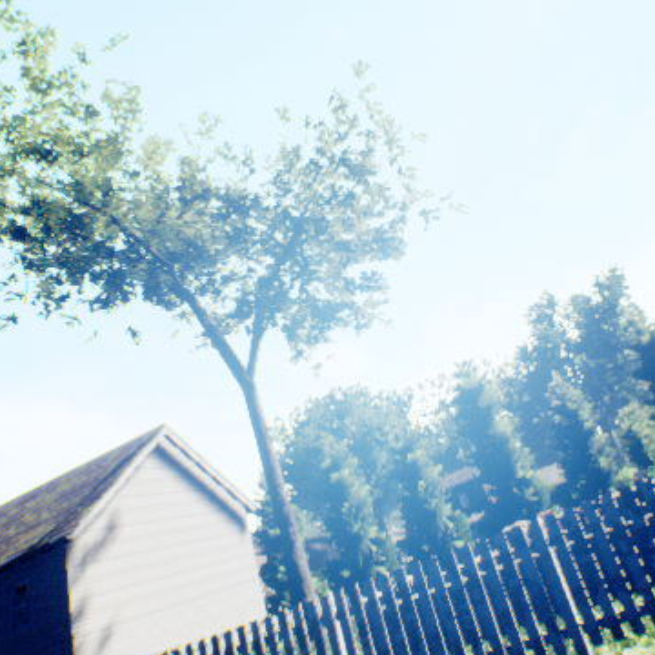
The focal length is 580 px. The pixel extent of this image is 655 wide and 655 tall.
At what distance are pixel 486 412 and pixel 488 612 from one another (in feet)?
99.4

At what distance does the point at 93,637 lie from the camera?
24.1m

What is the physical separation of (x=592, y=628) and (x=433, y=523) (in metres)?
32.7

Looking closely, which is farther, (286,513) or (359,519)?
(359,519)

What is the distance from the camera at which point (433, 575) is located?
6.52 m

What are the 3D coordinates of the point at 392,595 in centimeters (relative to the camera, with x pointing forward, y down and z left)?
(675, 295, -79)

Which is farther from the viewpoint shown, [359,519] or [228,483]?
[359,519]

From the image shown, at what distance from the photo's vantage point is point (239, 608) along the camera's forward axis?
30.1m

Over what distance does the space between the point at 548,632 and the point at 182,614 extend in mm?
24794

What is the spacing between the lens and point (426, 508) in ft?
118

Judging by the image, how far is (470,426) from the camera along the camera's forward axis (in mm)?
35522

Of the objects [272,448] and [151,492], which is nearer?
[272,448]

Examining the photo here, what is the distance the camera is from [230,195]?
78.1 ft

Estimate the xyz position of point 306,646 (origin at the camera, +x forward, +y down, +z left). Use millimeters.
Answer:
(7212, 3633, 143)

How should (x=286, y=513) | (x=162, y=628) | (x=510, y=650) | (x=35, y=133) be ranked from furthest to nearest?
1. (x=162, y=628)
2. (x=35, y=133)
3. (x=286, y=513)
4. (x=510, y=650)

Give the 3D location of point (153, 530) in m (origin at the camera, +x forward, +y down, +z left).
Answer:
(28.02, 8.65, 7.15)

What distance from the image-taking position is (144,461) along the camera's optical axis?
29.1 m

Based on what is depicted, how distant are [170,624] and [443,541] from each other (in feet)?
53.6

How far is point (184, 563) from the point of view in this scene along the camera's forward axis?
2862cm

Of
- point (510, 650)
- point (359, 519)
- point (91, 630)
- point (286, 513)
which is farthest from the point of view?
point (359, 519)

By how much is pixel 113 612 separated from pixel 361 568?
57.0 ft

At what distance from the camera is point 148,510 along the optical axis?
28.2 metres

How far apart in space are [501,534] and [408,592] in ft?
4.13
